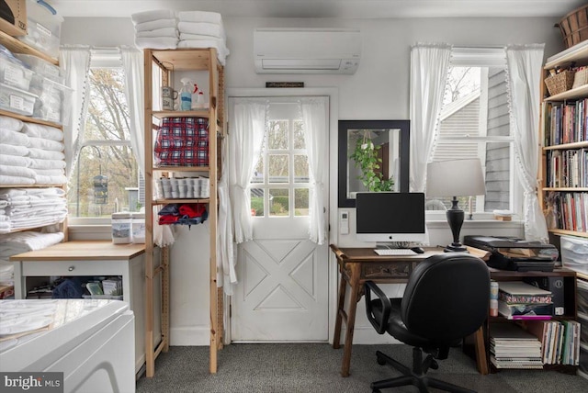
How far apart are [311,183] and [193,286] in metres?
1.38

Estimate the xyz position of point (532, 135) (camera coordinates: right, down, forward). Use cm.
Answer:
(203, -52, 254)

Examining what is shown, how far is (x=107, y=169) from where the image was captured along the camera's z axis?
106 inches

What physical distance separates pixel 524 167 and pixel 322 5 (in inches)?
85.0

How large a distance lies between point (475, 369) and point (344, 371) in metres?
1.02

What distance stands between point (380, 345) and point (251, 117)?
7.47 ft

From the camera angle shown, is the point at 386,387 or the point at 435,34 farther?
the point at 435,34

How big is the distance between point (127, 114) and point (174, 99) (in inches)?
24.9

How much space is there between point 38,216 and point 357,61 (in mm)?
2712

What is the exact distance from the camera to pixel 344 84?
2598 mm

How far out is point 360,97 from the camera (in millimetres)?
2607

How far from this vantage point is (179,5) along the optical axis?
7.87 ft

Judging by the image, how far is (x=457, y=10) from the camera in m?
2.48

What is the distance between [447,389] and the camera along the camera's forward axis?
1845 mm

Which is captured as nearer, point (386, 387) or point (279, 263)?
point (386, 387)

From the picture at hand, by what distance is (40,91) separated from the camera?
221 centimetres

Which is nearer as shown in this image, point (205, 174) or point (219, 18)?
point (219, 18)

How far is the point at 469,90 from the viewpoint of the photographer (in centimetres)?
272

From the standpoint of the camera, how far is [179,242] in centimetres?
261

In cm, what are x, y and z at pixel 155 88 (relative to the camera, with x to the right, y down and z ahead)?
(-113, -88, 245)

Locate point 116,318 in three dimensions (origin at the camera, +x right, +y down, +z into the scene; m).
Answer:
(-0.51, 0.35, 0.86)
